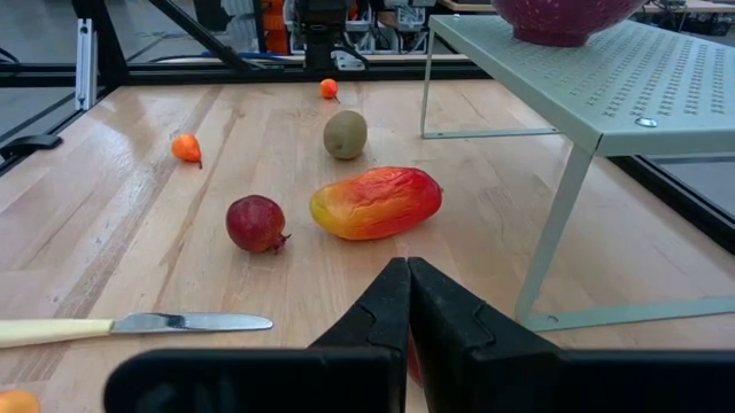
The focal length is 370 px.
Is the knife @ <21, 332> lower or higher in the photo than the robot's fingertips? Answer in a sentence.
In the photo, the knife @ <21, 332> appears lower than the robot's fingertips.
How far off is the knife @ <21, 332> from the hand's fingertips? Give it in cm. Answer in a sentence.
It measures 28.9 cm.
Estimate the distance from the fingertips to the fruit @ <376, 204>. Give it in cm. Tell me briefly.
21.0 cm.
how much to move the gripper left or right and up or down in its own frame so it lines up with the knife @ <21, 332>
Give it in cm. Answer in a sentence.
Move 24.6 cm to the left and 11.0 cm down.
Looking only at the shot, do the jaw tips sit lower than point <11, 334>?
No.
